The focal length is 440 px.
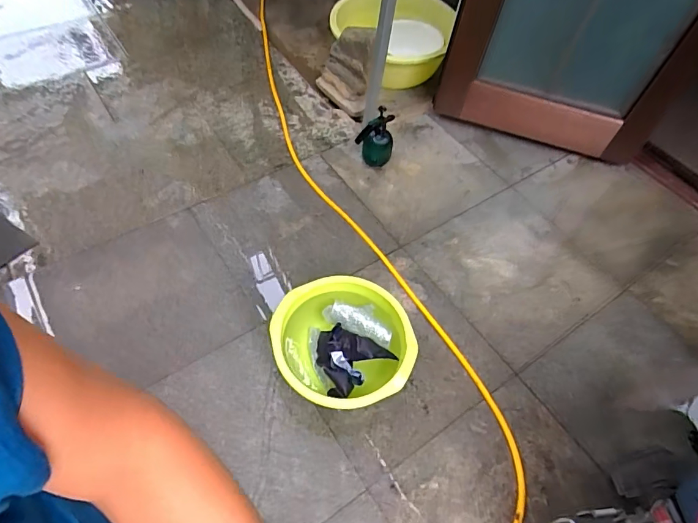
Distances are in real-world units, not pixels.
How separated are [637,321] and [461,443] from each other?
0.787 metres

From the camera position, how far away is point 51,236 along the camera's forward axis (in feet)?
5.020

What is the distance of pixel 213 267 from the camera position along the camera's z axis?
1503mm

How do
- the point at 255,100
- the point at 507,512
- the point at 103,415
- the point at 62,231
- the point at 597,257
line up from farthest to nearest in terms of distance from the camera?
the point at 255,100, the point at 597,257, the point at 62,231, the point at 507,512, the point at 103,415

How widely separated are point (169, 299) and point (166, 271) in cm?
10.3

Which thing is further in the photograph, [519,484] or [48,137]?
[48,137]

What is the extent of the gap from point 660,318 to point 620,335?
0.610ft

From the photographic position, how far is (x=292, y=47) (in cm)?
212.9

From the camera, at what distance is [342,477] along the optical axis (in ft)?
3.955

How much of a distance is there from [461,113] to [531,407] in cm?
126.6

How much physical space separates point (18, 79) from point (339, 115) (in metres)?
1.532

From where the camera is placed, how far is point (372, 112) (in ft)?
7.161

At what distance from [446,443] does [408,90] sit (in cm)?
155.5

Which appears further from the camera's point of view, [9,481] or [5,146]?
[5,146]

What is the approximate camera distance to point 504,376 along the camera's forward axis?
138.7 cm

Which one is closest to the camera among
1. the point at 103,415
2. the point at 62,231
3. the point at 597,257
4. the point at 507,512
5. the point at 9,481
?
the point at 9,481

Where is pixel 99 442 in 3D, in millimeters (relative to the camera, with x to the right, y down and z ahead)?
(-159, 115, 280)

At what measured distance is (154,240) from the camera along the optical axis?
153.5 centimetres

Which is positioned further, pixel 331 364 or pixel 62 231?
pixel 62 231

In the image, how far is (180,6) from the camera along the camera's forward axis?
218.6 cm

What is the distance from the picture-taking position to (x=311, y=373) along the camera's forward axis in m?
1.291

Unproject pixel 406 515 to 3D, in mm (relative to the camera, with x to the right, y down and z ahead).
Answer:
(150, 665, 1147)

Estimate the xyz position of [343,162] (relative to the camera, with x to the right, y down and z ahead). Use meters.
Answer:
(-0.023, -0.405, 1.802)
